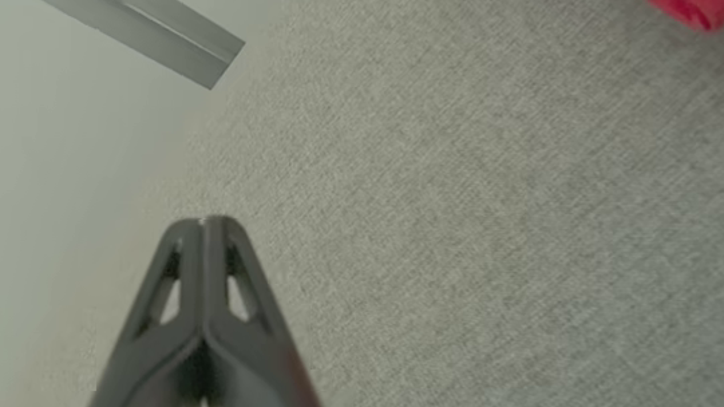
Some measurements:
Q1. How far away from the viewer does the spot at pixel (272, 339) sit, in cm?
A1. The depth is 8.2 cm.

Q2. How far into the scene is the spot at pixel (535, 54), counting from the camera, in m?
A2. Roughly 0.227 m.

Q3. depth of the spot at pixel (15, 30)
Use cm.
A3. Roughly 65.5 cm from the viewpoint.

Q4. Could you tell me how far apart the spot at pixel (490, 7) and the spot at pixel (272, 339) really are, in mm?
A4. Around 198 mm, point to point.

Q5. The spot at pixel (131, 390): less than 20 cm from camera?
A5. Yes

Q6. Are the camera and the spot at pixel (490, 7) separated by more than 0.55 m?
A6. No

